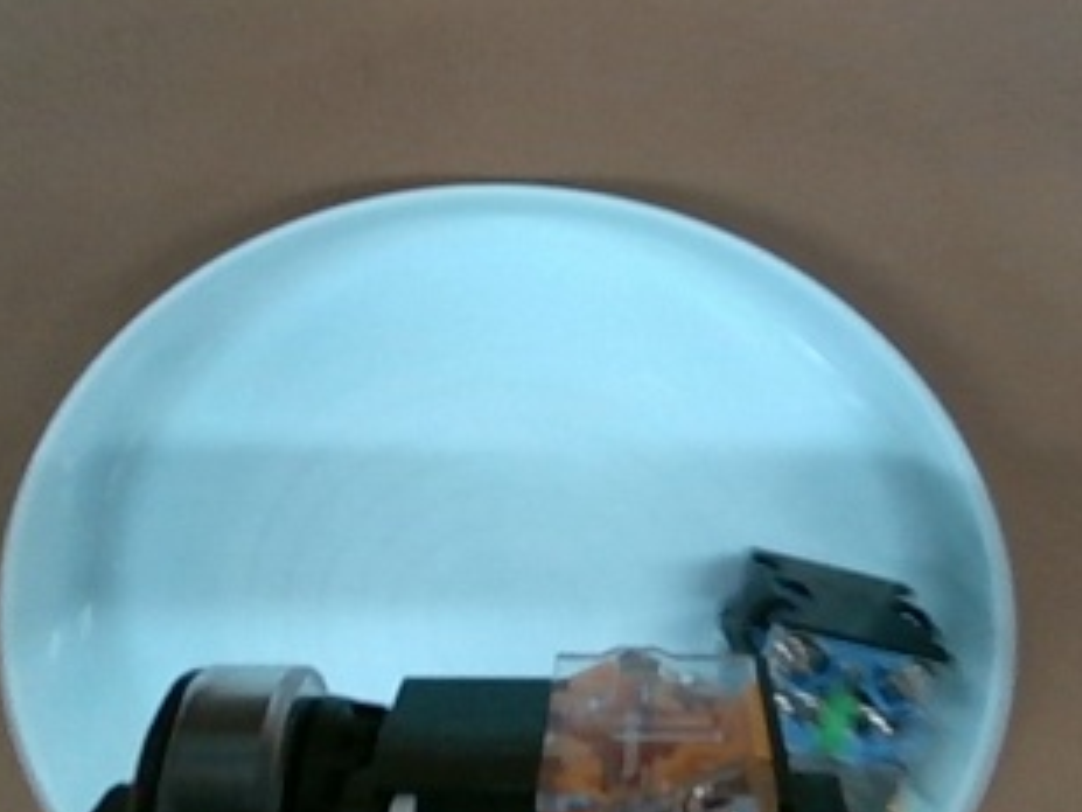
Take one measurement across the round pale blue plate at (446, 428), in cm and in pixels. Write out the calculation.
Actual size ~ 17.3 cm
Opposite edges: (24, 484), (1007, 570)
Size in pixels = sqrt((1007 - 24)**2 + (570 - 484)**2) = 987 px
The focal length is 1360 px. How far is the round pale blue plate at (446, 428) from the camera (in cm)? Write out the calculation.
Depth = focal length * actual size / size in pixels = 1360 * 17.3 / 987 = 23.8 cm
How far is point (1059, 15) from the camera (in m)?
0.227
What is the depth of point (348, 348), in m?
0.242
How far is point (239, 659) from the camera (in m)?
0.261
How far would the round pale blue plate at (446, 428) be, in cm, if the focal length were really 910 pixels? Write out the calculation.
Depth = focal length * actual size / size in pixels = 910 * 17.3 / 987 = 16.0 cm
